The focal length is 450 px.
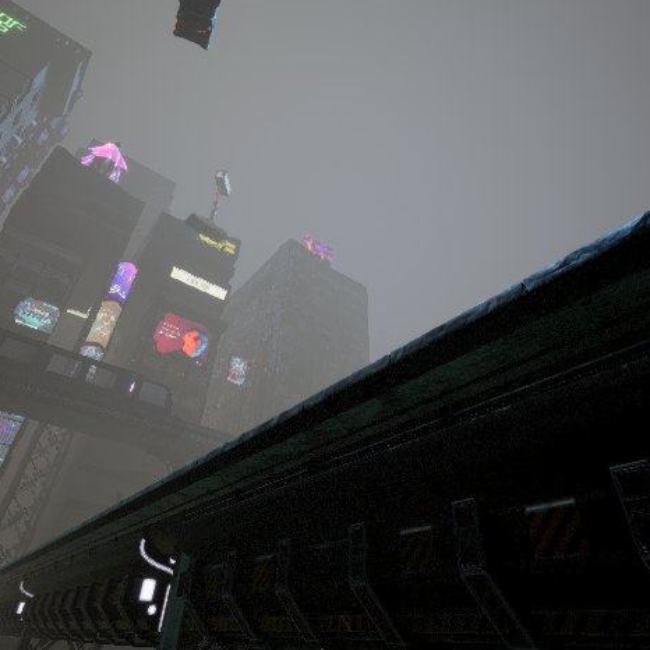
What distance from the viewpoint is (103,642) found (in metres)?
12.1

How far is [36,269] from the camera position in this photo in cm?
4705

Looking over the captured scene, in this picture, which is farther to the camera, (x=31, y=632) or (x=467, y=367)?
(x=31, y=632)

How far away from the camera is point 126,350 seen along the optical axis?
54675 mm

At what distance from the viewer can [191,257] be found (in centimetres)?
5911

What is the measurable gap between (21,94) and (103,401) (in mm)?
53748

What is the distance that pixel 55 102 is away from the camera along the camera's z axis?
7155 cm

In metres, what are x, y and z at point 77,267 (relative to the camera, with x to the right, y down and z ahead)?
(-27.79, -6.79, 49.56)

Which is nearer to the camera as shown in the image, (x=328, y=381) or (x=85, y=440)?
(x=85, y=440)

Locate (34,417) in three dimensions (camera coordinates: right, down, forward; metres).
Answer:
(-22.60, 6.98, 35.42)

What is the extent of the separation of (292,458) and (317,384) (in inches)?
2224

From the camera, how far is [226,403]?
66.9m

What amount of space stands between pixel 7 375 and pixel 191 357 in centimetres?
2072

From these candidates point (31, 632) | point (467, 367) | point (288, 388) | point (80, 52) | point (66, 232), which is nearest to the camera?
point (467, 367)

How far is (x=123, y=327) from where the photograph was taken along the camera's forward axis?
64.9 metres

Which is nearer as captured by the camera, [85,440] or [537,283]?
[537,283]

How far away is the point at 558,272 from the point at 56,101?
299 ft

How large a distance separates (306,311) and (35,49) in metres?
56.5

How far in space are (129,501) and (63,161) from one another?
57.9 m

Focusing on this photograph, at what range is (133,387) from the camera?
130 feet

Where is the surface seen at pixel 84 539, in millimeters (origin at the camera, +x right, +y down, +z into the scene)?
(-6158, 5401, 11994)

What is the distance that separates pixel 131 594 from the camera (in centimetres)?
931

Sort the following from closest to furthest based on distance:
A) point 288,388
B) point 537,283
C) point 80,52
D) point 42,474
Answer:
point 537,283, point 42,474, point 288,388, point 80,52
